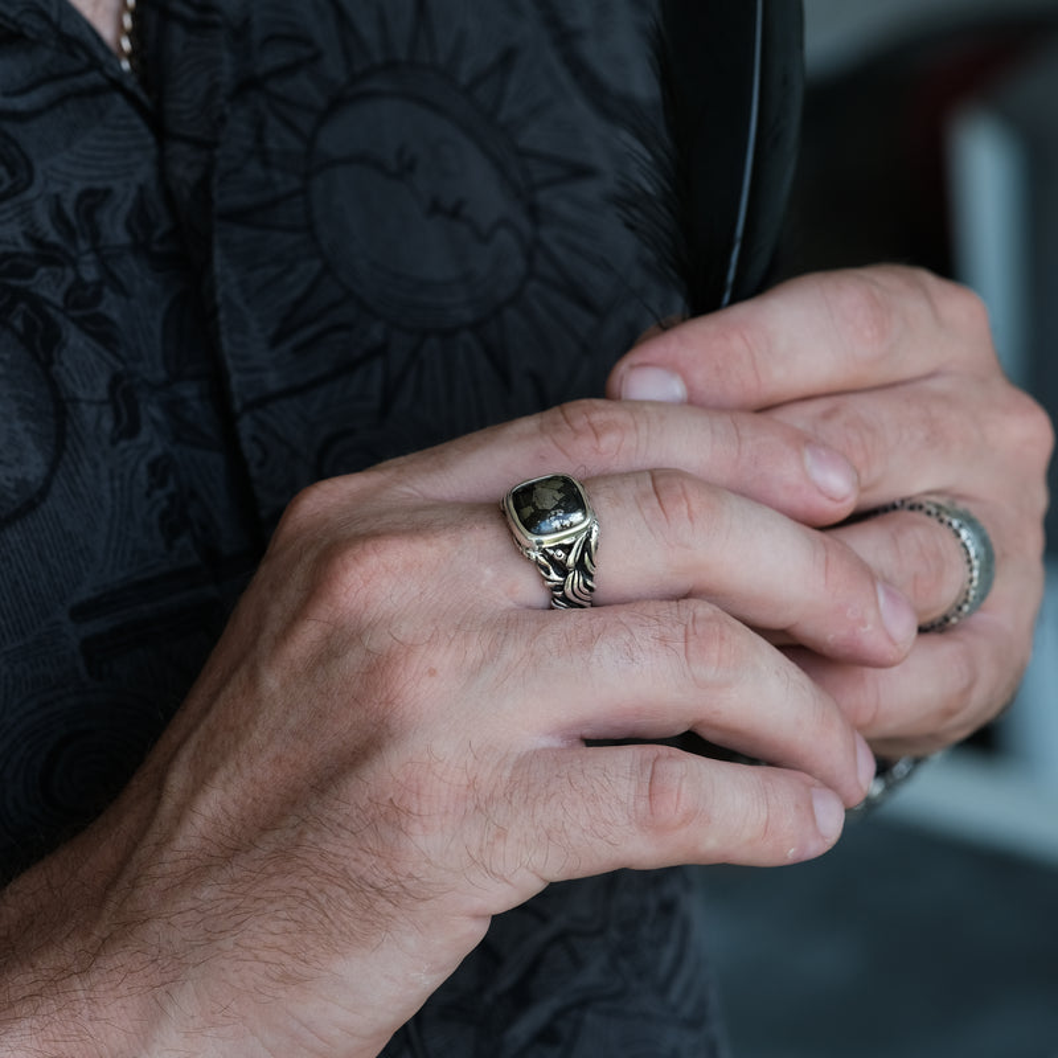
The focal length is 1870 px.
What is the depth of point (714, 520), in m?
0.302
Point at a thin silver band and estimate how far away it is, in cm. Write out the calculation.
Position in the image: (971, 552)
Opposite edges: (936, 500), (976, 610)
Size in the image = sqrt((976 - 936)**2 + (610 - 500)**2) = 117 px
True size ~ 2.2 cm
Distance from the camera = focal length * true size / size in the image = 1870 * 2.2 / 117 = 35.2 cm
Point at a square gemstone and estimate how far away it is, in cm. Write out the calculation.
Position in the image: (549, 505)
Opposite edges: (512, 507), (586, 504)
Size in the image = sqrt((586 - 512)**2 + (507 - 504)**2) = 74 px
True size ~ 1.2 cm
Distance from the camera = focal length * true size / size in the image = 1870 * 1.2 / 74 = 30.3 cm
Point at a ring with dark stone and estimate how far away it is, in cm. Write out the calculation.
Position in the image: (556, 536)
Opposite edges: (536, 478), (582, 607)
Size in the image = sqrt((582 - 536)**2 + (607 - 478)**2) = 137 px
True size ~ 2.2 cm
Distance from the camera = focal length * true size / size in the image = 1870 * 2.2 / 137 = 30.0 cm
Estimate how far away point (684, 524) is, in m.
0.300
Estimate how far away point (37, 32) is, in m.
0.331
